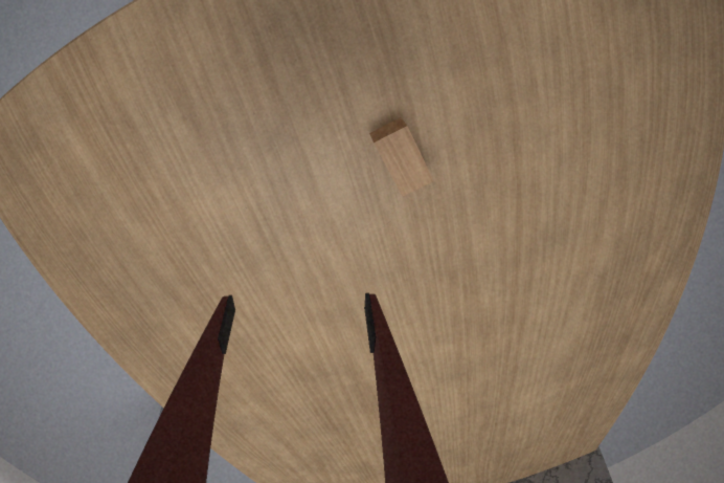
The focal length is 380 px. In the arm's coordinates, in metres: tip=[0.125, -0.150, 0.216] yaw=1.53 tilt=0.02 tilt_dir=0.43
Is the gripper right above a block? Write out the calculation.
Block: at (402, 156)
Spot straight below the gripper: (304, 173)
Error right in the picture ≈ 0.061 m
Error up in the picture ≈ 0.020 m
Picture right, in the arm's axes = (cos(yaw), sin(yaw)) = (cos(1.53), sin(1.53)) = (0.041, 0.999)
Picture up, in the arm's axes = (-sin(yaw), cos(yaw)) = (-0.999, 0.041)
Move = error right * picture right + error up * picture up = 0.061 * (0.041, 0.999) + 0.020 * (-0.999, 0.041) = (-0.017, 0.062) m
Goal = tip + move = (0.125, -0.150) + (-0.017, 0.062) = (0.108, -0.088) m
Length of the move = sqrt((-0.017)^2 + 0.062^2) = 0.064 m
Lined up (within 0.02 m)? 0.064 >= 0.02, so no
